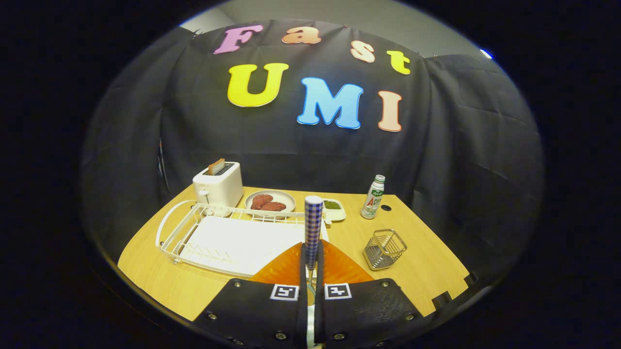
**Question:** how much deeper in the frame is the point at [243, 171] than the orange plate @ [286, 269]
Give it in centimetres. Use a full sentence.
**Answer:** The point at [243, 171] sits deeper in the scene than the orange plate @ [286, 269], by 68.4 cm.

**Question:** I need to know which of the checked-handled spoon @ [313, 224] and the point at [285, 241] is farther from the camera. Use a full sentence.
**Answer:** Between the point at [285, 241] and the checked-handled spoon @ [313, 224], the one that lies farther from the camera is the point at [285, 241].

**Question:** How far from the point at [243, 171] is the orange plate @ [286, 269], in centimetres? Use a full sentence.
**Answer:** Measured point to point, the orange plate @ [286, 269] and the point at [243, 171] are 77.9 cm apart.

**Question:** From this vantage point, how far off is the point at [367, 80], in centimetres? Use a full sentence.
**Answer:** From the lens, the point at [367, 80] is about 70.4 cm away.

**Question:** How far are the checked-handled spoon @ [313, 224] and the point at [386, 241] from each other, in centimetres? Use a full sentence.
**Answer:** The Euclidean distance from the checked-handled spoon @ [313, 224] to the point at [386, 241] measures 39.9 cm.

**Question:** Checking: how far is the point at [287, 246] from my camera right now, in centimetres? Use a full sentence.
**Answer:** The camera is separated from the point at [287, 246] by 40.2 cm.

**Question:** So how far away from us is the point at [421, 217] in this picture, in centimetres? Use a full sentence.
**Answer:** In this image, the depth of the point at [421, 217] is roughly 89.0 cm.

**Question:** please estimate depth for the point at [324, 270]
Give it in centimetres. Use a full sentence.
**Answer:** The camera is separated from the point at [324, 270] by 9.0 cm.

